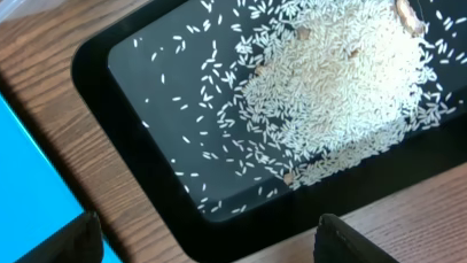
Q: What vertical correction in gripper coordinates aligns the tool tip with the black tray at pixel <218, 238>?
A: 15.5 centimeters down.
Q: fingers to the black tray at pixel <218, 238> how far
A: ~21.7 centimeters.
